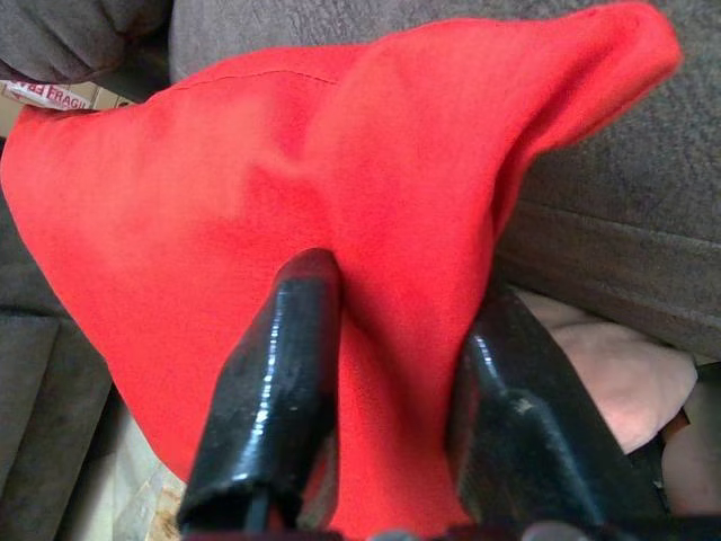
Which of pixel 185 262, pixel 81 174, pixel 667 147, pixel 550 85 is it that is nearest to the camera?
pixel 550 85

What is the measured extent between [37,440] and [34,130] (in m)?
0.83

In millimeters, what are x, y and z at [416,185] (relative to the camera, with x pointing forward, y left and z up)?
(73, -9, 12)

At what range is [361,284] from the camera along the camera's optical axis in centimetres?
8.2

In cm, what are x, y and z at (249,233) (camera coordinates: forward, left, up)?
(11.5, 2.7, 0.7)

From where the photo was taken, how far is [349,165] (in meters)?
0.08

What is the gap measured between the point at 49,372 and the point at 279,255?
0.95 metres

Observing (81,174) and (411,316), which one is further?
(81,174)

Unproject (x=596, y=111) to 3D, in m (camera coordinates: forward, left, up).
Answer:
(0.061, -0.032, 0.020)

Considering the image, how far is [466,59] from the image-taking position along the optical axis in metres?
0.07

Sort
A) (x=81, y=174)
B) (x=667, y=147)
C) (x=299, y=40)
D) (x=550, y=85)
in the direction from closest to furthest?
1. (x=550, y=85)
2. (x=667, y=147)
3. (x=299, y=40)
4. (x=81, y=174)

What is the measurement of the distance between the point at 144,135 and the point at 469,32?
133mm

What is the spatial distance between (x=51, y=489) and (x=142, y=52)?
969 millimetres

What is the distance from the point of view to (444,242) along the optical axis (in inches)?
2.67

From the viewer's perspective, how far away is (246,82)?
130mm

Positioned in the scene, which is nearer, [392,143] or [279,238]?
[392,143]

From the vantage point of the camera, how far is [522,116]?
6.2 centimetres

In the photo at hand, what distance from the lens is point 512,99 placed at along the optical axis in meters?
0.06

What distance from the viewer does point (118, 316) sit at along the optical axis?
18.3cm

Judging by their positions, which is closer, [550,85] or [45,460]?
[550,85]

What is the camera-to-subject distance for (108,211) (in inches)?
6.85

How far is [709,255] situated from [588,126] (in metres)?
0.08

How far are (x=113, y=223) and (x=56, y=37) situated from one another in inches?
4.90
